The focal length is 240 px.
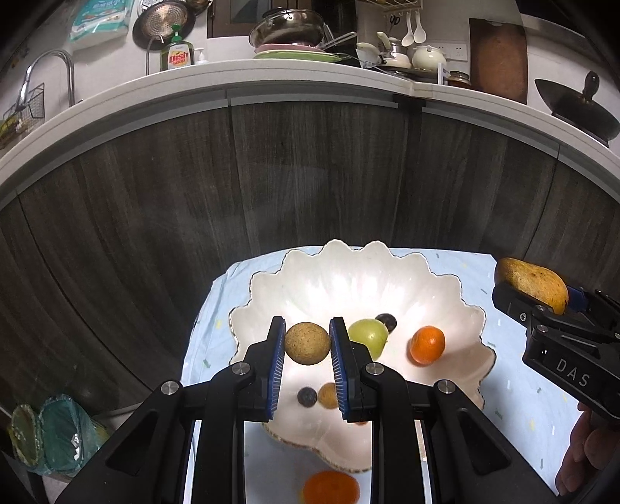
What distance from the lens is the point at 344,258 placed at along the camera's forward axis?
33.0 centimetres

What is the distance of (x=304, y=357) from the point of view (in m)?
0.103

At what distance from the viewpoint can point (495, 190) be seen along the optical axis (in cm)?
37.4

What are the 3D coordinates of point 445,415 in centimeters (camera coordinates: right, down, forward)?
(3.8, 4.2, 4.8)

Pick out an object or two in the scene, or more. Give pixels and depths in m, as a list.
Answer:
- round tan fruit (307,343): 0.103 m
- shell-shaped bowl (446,295): 0.274 m

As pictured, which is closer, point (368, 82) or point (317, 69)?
point (317, 69)

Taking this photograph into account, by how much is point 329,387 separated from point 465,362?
156 mm

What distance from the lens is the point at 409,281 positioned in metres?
0.311

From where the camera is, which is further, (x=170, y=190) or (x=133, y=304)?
(x=133, y=304)

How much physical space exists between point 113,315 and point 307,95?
0.554 m

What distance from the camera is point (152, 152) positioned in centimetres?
27.0

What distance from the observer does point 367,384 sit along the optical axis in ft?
0.231

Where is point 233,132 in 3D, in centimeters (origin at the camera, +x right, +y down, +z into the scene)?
(-11.6, -20.6, 32.4)

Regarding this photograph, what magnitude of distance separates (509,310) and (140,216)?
45.8 cm

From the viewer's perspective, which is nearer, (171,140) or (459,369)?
(459,369)

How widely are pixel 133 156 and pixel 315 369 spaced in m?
0.381

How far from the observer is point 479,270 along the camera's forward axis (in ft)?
1.230

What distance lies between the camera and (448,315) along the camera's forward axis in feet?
0.864
